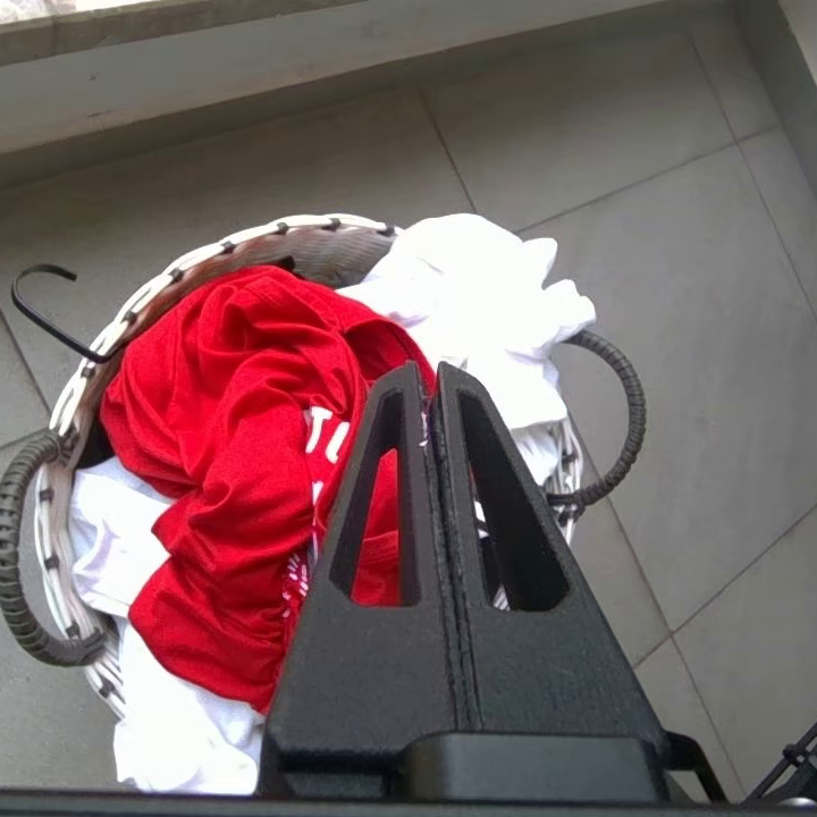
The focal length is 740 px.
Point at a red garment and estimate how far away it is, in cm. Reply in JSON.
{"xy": [236, 395], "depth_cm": 39.8}
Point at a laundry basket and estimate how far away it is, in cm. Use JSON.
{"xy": [327, 247], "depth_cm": 51.3}
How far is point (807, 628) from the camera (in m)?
1.175
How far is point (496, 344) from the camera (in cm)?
51.2
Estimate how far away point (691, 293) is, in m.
1.125
